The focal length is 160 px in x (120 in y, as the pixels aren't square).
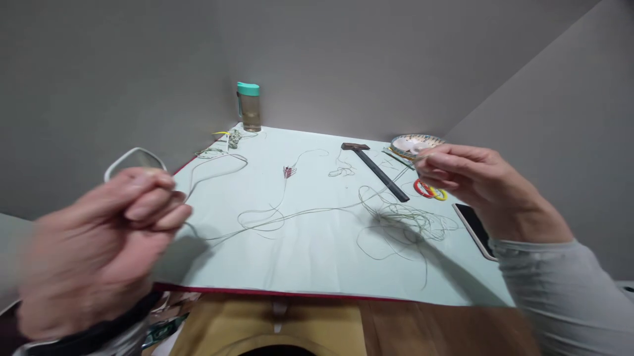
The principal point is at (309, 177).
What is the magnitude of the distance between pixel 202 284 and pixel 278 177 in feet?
0.87

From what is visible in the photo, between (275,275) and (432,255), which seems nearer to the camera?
(275,275)

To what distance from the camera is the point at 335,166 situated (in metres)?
0.46

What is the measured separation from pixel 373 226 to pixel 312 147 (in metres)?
0.36

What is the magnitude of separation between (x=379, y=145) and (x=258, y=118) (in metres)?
0.47

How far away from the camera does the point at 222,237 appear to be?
25.4 cm

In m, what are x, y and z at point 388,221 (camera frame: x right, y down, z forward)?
(0.170, 0.125, 0.334)

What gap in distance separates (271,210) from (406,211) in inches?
12.10

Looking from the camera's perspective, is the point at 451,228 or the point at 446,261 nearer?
the point at 446,261

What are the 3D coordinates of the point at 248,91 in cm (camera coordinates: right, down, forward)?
(-17.3, -32.8, 44.4)

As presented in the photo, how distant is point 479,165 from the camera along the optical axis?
0.502ft

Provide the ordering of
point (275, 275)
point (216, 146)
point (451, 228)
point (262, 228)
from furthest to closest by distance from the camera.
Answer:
point (216, 146)
point (451, 228)
point (262, 228)
point (275, 275)

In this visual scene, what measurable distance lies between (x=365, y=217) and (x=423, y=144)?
46.9cm

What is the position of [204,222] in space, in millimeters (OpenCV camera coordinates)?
(-182, 103, 271)

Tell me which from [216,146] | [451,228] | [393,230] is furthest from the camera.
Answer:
[216,146]

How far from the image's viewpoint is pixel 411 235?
317 mm

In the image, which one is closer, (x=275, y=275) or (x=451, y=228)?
(x=275, y=275)

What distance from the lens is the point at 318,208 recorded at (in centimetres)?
32.8

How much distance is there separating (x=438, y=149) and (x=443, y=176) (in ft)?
0.15

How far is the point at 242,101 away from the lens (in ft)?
1.66

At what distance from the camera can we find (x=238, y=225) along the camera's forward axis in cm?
27.5

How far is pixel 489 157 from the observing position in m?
0.17

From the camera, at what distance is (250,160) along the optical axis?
0.42 m
